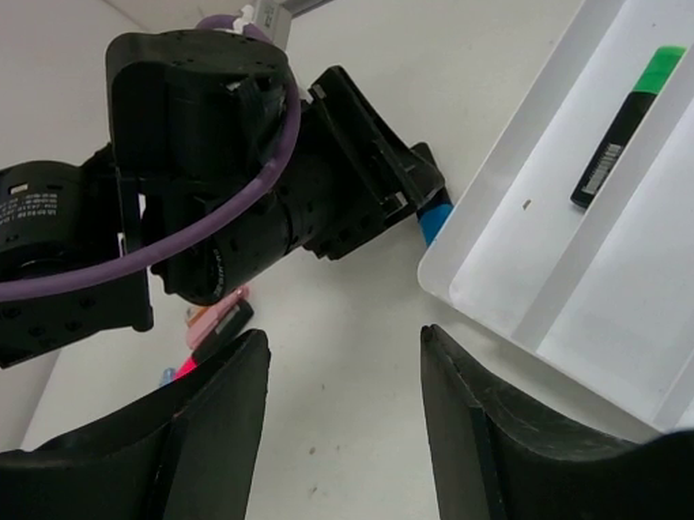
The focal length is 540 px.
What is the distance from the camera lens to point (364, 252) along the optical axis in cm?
43.5

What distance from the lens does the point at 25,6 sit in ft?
2.449

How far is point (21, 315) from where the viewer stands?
220mm

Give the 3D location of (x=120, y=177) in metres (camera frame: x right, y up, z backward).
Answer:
(-0.092, 0.033, -0.220)

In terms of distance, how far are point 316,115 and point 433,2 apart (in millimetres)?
289

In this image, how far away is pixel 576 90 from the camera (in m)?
0.358

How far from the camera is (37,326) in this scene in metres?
0.227

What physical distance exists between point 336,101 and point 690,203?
7.93 inches

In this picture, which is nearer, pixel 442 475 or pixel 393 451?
pixel 442 475

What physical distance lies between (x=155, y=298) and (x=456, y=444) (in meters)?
0.598

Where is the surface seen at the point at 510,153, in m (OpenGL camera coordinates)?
(0.108, 0.070, -0.352)

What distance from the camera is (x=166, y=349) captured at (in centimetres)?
57.4

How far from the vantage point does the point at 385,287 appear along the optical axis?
0.403 m

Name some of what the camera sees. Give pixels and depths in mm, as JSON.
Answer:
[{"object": "desk", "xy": [361, 400], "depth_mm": 377}, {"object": "pink highlighter", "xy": [204, 332], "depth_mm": 524}, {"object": "green cap", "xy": [660, 68], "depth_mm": 306}]

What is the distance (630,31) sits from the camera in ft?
1.137

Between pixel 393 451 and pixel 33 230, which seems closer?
pixel 33 230

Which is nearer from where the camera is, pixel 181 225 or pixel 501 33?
pixel 181 225

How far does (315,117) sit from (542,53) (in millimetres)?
201
